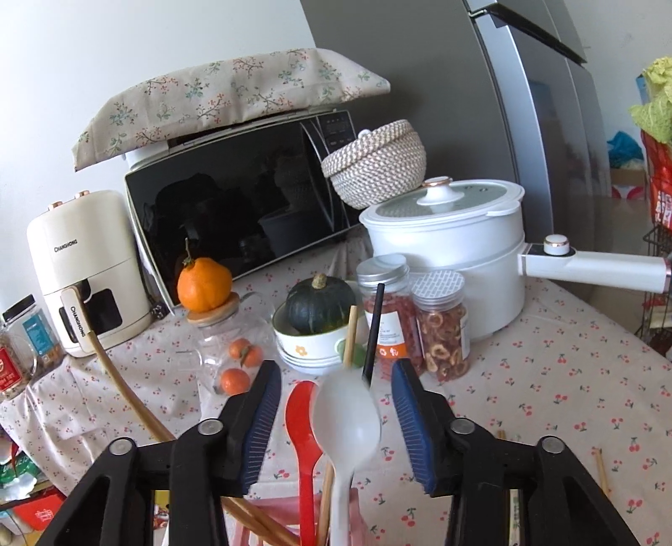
Q1. Farther one, the surface at (349, 166) or the surface at (500, 263)?
Options: the surface at (349, 166) | the surface at (500, 263)
A1. the surface at (349, 166)

Q2. Could you estimate how far the surface at (365, 148) is from the camera?
Options: 41.9 cm | 20.5 cm
A2. 41.9 cm

Q3. Does the gap between the lens and the surface at (387, 182) exceed 60 cm?
Options: Yes | No
A3. No

Q4. So how far away from us is the surface at (457, 190) in this picture?
Options: 70.6 cm | 23.3 cm | 123.0 cm | 40.5 cm
A4. 40.5 cm

Q5. distance camera the surface at (208, 150)
Options: 91.3 cm | 46.5 cm | 179.0 cm | 23.7 cm
A5. 46.5 cm

Q6. Let me know the depth of the surface at (88, 242).
Options: 79.3 cm | 23.5 cm | 43.1 cm | 145.8 cm
A6. 43.1 cm

